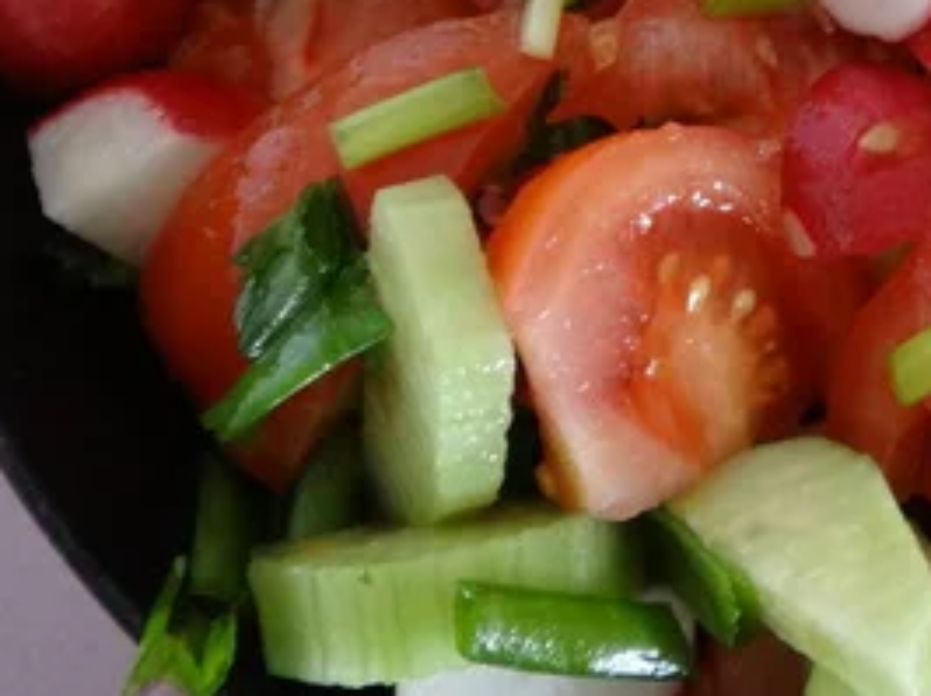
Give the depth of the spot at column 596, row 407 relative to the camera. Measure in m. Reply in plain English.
That's 0.331 m.

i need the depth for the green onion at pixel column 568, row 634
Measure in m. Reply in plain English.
0.323 m or so.

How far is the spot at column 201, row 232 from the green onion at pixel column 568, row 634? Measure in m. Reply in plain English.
The distance is about 0.063 m.

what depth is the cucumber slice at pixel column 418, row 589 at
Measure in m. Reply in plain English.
The depth is 0.323 m.

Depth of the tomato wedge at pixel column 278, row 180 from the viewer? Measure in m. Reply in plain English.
The tomato wedge at pixel column 278, row 180 sits about 0.351 m away.

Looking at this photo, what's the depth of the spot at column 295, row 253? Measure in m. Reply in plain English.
Maybe 0.338 m.

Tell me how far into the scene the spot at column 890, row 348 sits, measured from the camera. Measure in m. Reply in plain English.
About 0.335 m.

